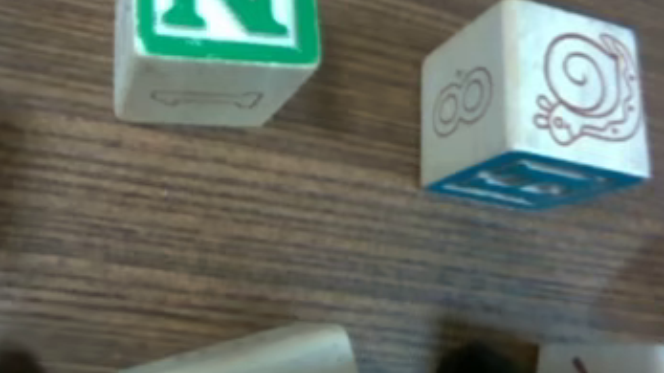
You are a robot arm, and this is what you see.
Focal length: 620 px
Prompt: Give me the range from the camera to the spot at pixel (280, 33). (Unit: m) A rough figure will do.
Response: 0.10

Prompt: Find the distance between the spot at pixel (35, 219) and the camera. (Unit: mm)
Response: 104

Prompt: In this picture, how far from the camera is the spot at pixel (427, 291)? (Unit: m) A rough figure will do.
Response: 0.13

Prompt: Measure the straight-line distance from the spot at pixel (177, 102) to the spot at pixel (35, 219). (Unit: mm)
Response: 33

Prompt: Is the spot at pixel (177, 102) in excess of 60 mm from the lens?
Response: Yes.

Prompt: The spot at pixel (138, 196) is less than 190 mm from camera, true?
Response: Yes.

